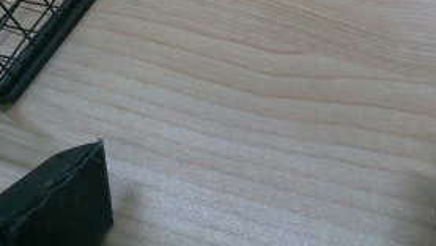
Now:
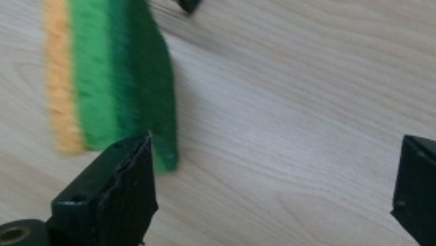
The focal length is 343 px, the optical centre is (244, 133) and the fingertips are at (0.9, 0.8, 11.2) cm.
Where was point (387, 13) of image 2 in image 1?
[376, 62]
